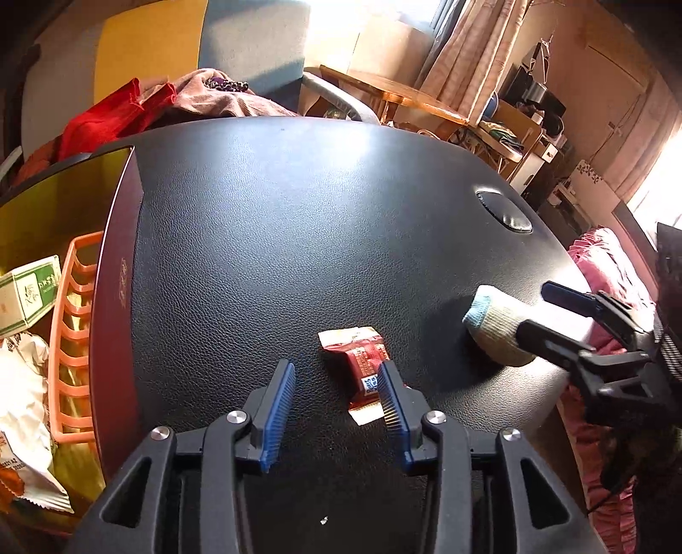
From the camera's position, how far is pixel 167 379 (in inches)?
4.88

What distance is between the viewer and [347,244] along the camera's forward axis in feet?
0.72

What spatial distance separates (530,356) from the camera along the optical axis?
155 mm

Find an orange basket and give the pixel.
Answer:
(68, 341)

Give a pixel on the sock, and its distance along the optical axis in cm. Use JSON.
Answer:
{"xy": [495, 333], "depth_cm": 16.6}

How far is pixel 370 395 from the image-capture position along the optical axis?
0.437 feet

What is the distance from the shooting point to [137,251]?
0.16 meters

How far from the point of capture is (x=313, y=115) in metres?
1.08

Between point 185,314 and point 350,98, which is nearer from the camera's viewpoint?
point 185,314

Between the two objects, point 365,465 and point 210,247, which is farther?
point 210,247

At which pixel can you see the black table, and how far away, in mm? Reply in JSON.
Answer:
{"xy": [299, 213], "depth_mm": 228}

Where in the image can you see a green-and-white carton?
(30,298)

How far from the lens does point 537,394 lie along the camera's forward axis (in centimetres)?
18.3

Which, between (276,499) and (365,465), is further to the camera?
(365,465)

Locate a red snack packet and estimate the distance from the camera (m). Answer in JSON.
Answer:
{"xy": [358, 362], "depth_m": 0.140}

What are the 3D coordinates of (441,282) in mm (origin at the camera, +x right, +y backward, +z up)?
(97, -226, 14)

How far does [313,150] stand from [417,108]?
725 mm

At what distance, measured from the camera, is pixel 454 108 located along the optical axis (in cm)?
112.0

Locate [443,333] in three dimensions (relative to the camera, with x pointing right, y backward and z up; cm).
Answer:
(8.5, -19.4, -2.8)

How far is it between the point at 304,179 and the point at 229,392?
22.6 centimetres

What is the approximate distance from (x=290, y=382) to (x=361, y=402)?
5.7cm
